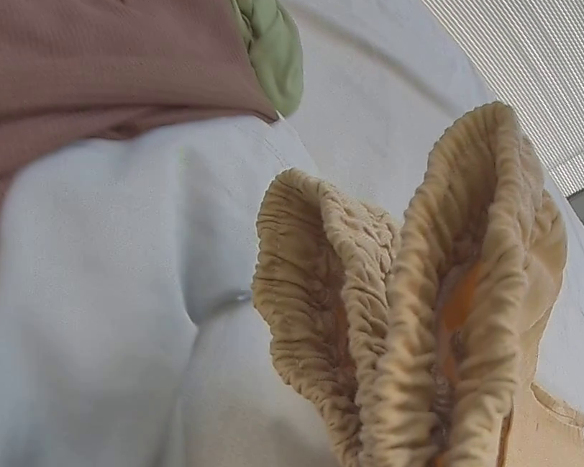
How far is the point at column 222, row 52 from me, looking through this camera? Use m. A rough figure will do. 0.19 m
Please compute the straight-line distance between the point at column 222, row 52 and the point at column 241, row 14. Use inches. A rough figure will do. 2 in
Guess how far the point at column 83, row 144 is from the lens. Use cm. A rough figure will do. 13 cm
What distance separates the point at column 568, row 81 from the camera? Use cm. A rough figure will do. 96 cm
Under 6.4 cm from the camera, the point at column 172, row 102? no
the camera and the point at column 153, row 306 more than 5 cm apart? yes
